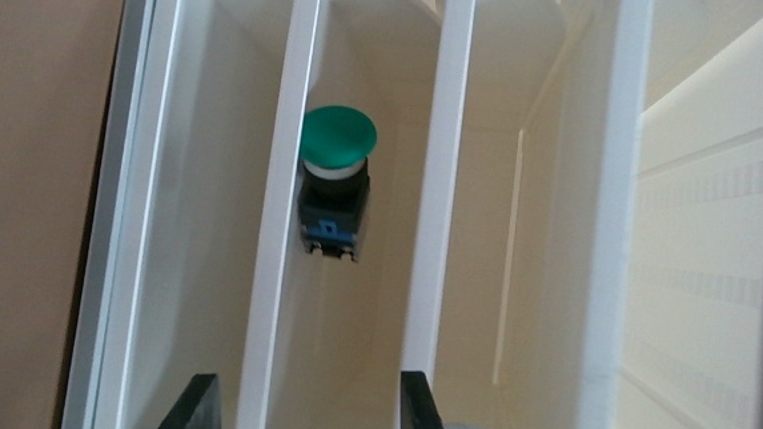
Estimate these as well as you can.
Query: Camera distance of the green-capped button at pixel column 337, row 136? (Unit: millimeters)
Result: 230 mm
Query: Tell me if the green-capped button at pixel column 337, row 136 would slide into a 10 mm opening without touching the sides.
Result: no
